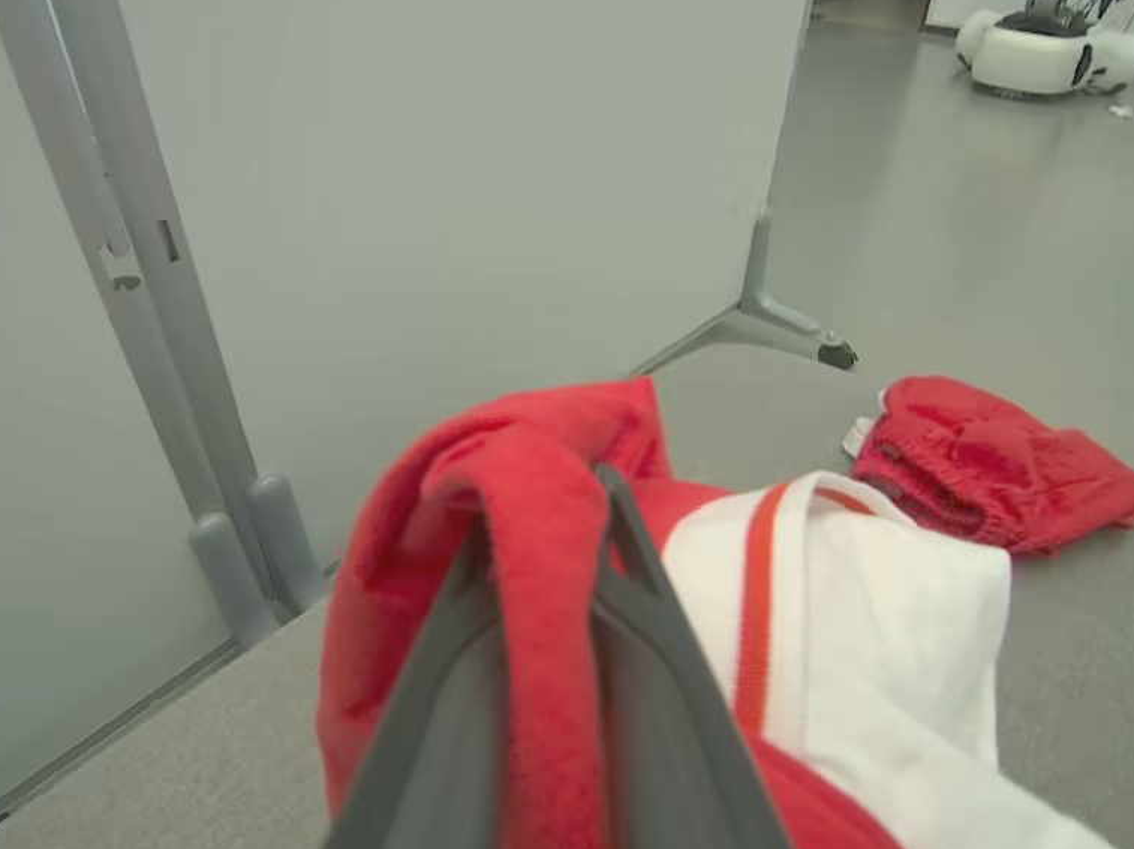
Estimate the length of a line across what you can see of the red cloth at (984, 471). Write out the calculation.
True size: about 15.6 cm
Endpoints: (876, 425), (1110, 525)
Size in pixels = sqrt((1110 - 876)^2 + (525 - 425)^2) = 254 px
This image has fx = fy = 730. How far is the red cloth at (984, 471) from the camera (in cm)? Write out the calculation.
Depth = focal length * true size / size in pixels = 730 * 15.6 / 254 = 44.8 cm
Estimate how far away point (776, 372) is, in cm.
63.6
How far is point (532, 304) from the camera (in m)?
0.85
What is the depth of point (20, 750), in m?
0.57
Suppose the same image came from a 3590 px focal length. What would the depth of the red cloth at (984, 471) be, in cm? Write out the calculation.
Depth = focal length * true size / size in pixels = 3590 * 15.6 / 254 = 220.5 cm
